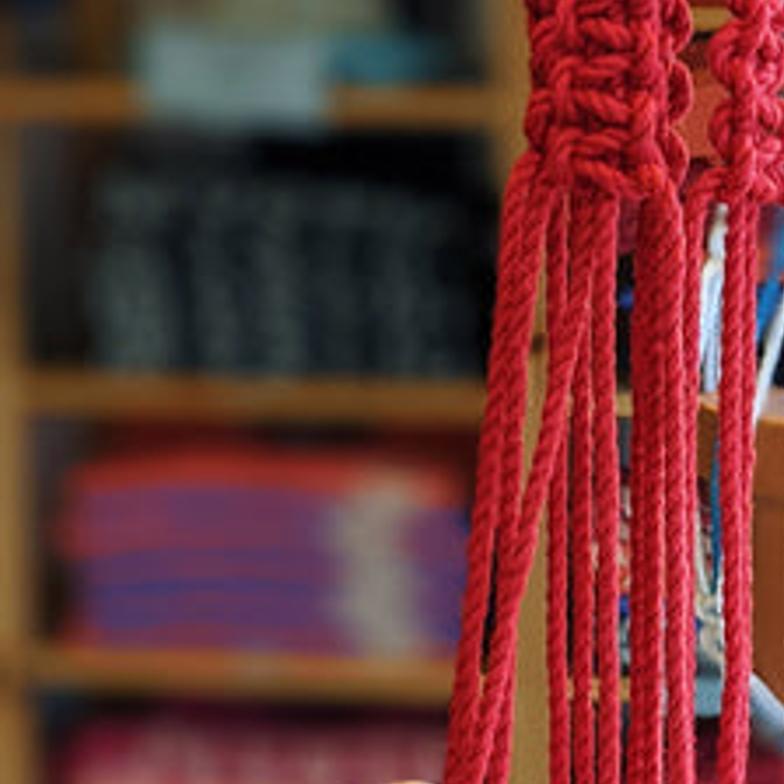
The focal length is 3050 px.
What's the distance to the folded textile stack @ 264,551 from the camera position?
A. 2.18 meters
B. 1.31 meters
A. 2.18 meters
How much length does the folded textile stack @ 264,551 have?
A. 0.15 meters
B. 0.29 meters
B. 0.29 meters
